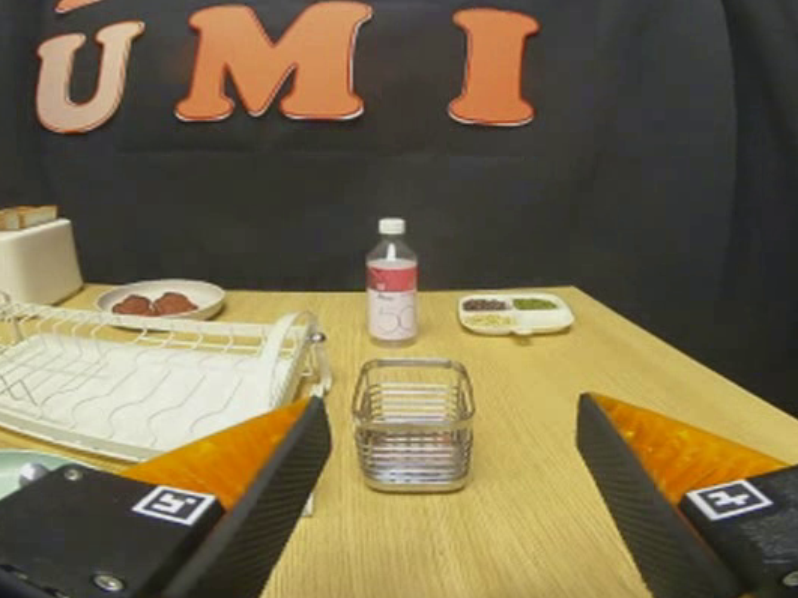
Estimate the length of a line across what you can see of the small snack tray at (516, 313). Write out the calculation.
Real span: about 16.2 cm
Edge pixels: (457, 314), (573, 314)
Span in the image = 573 - 457 = 116 px
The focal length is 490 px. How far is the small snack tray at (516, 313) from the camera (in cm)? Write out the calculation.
Depth = focal length * real span / span in the image = 490 * 16.2 / 116 = 68.4 cm
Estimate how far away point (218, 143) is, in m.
0.798
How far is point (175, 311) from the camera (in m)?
0.629
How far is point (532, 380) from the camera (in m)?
0.487
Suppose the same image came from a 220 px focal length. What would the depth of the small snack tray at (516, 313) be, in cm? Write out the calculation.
Depth = focal length * real span / span in the image = 220 * 16.2 / 116 = 30.7 cm
